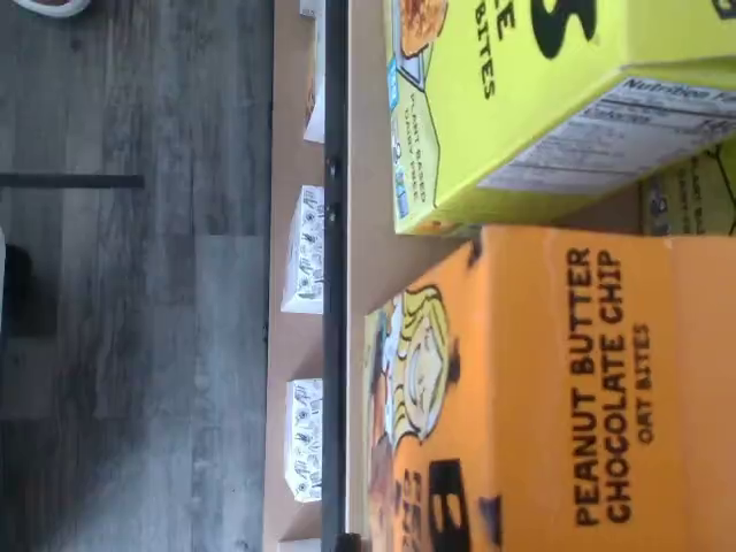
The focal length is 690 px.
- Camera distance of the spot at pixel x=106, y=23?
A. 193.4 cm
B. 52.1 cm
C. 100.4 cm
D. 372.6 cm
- C.
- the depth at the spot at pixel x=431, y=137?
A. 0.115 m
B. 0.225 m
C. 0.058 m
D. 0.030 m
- B.
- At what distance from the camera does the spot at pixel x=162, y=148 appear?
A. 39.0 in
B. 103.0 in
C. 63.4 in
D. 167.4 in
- A.
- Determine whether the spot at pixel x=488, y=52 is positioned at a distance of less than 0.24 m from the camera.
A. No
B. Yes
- B.
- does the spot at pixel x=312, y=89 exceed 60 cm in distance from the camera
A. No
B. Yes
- B.
